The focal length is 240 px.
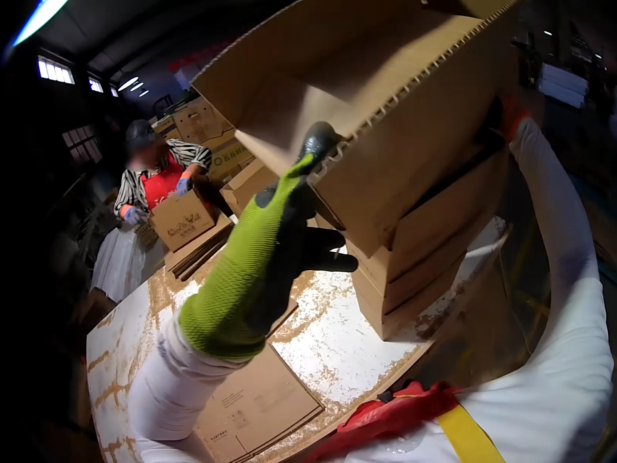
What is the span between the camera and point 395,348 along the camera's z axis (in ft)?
2.087

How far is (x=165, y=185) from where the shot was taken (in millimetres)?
1175

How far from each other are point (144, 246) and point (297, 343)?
3883 mm

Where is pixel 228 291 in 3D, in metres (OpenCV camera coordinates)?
(-0.041, 0.030, 0.113)

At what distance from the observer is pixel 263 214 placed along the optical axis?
0.118m

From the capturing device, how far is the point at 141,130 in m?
0.927

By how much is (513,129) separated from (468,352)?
1.654 meters

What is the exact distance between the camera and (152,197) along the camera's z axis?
45.26 inches

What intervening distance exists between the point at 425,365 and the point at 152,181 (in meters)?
1.999

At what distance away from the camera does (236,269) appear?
113mm

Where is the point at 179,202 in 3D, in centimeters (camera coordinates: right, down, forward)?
(-63.5, -13.7, 103.0)

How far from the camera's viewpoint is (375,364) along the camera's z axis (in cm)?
62.3

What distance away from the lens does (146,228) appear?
10.493 feet

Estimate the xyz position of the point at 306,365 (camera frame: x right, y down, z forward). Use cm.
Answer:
(-1.6, 43.8, 68.7)

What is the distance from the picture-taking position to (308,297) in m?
0.875
